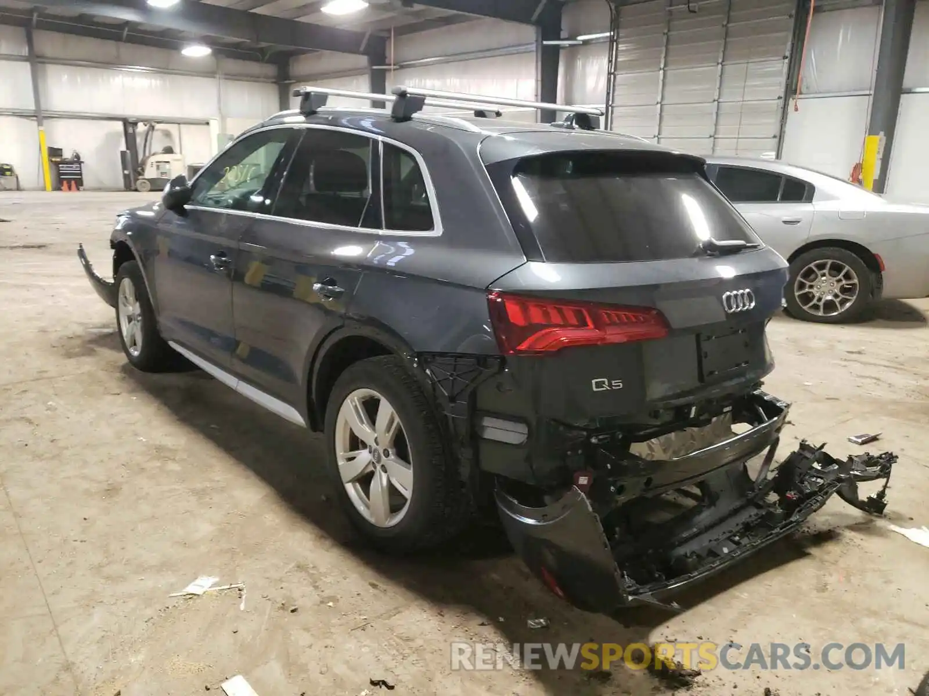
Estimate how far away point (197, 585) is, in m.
2.483
